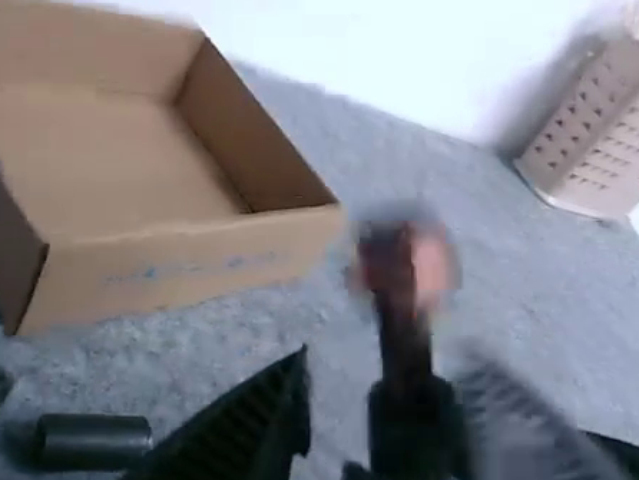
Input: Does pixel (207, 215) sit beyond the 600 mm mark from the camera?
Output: No.
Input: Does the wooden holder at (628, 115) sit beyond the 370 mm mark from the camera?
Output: Yes.
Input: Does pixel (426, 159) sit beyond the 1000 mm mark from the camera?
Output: No.
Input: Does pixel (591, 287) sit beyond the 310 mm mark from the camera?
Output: Yes.
